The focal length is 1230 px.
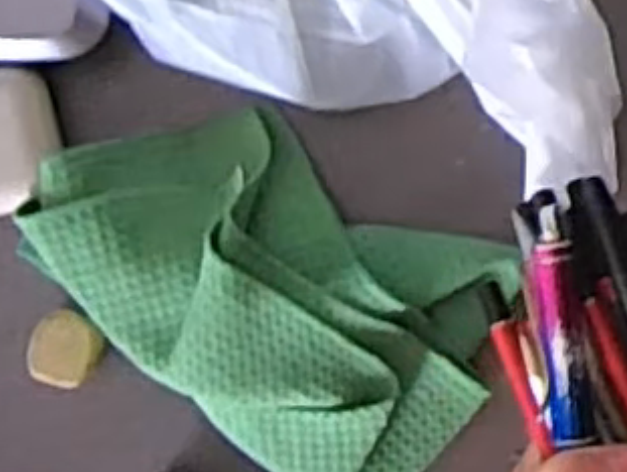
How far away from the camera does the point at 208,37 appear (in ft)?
1.530

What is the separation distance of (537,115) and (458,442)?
14.4 centimetres

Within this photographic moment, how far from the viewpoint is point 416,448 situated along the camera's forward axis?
49.3 cm

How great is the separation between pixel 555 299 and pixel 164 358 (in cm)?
16.9

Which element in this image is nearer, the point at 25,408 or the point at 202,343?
the point at 202,343

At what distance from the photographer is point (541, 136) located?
432mm

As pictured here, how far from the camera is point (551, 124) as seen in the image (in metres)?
0.429

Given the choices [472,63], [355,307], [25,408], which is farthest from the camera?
[25,408]

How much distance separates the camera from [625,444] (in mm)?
377

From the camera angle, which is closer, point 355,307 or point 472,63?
point 472,63

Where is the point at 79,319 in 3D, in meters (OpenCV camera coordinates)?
(-0.092, 0.034, 0.503)

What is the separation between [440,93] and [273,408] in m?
0.138

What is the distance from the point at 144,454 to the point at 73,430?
0.103 ft

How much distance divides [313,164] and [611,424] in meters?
0.172

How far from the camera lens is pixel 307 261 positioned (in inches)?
18.83

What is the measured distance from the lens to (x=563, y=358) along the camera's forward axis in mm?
382

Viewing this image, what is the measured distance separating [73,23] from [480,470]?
0.780 feet

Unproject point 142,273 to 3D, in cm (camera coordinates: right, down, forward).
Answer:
(-6.5, 1.5, 48.6)

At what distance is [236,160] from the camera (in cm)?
48.5

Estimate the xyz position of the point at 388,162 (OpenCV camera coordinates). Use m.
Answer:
(0.030, -0.029, 0.492)

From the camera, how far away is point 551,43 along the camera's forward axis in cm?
41.4

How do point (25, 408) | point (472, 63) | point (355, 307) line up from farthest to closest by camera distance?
1. point (25, 408)
2. point (355, 307)
3. point (472, 63)
